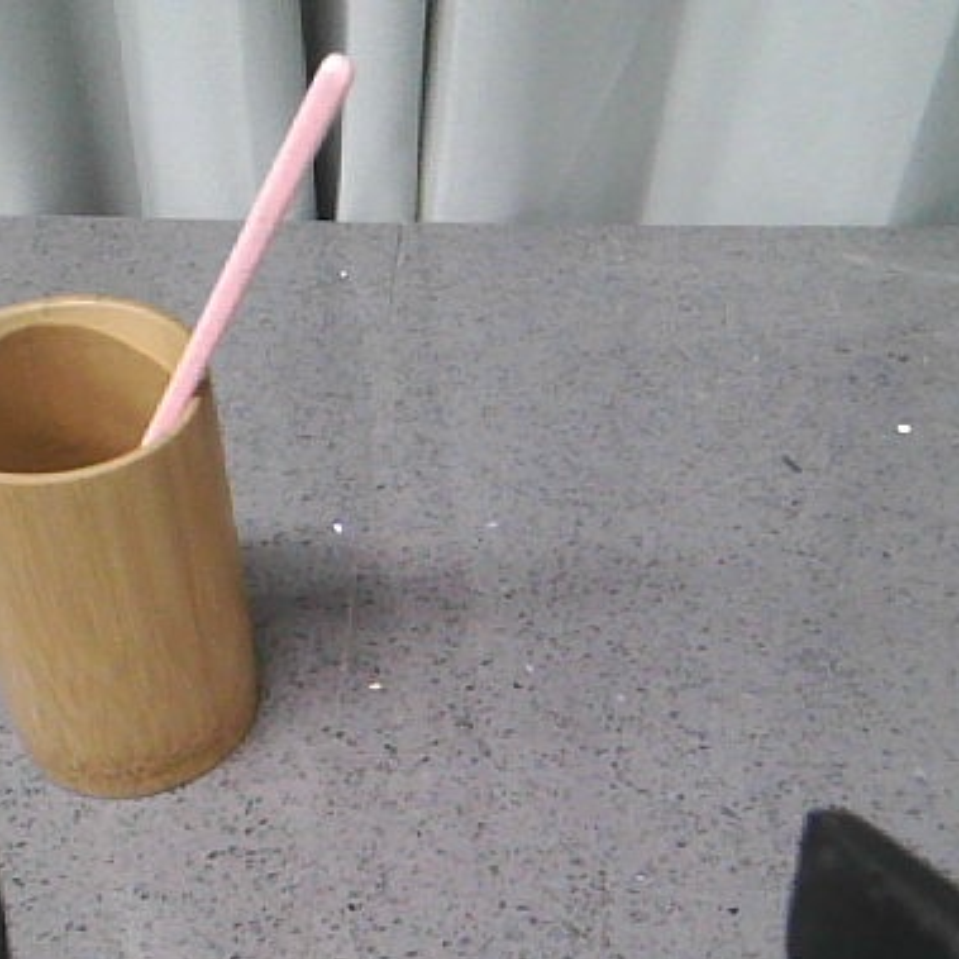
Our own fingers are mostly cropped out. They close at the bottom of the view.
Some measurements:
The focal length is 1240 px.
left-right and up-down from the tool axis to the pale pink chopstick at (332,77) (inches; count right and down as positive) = -0.6, -3.0
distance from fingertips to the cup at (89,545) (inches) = 8.1
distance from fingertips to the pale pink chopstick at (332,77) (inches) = 7.5
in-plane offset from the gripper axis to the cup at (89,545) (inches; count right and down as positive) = -3.1, 1.1
